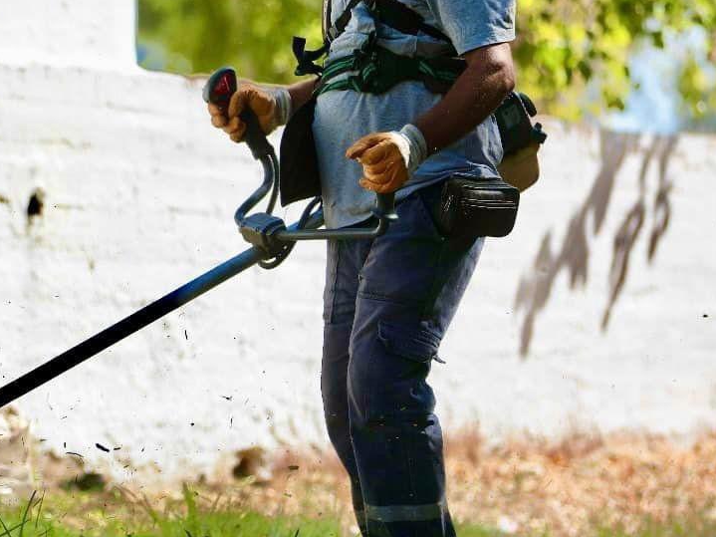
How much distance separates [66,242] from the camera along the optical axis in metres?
13.2

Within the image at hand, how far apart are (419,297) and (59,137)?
4771mm

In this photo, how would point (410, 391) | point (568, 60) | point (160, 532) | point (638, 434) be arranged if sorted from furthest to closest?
point (568, 60) → point (638, 434) → point (160, 532) → point (410, 391)

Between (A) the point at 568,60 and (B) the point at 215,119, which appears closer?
(B) the point at 215,119

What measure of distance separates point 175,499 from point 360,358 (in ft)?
14.9

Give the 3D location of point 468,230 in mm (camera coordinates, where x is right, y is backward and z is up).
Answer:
(259, -8533, 89)

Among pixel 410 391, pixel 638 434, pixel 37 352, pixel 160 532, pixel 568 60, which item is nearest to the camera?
pixel 410 391

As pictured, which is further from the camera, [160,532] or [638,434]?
[638,434]

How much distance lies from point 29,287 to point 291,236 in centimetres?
449

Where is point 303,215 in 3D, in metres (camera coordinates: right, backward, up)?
(-0.14, -9.17, 0.13)

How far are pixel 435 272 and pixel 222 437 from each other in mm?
5601

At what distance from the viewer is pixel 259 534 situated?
1105 cm

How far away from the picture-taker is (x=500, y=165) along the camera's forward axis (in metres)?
9.21

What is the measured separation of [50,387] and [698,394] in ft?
20.6

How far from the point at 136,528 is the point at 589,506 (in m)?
4.10

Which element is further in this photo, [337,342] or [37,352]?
[37,352]

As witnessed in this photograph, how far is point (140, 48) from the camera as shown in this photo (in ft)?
51.9

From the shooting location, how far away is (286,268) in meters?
14.7

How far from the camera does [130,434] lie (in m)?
13.5

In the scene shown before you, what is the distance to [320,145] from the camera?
30.4ft

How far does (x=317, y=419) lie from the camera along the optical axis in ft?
49.1

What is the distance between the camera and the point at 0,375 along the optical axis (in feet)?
41.9

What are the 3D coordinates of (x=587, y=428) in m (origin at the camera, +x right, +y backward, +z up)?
(1.09, -17.36, -0.76)
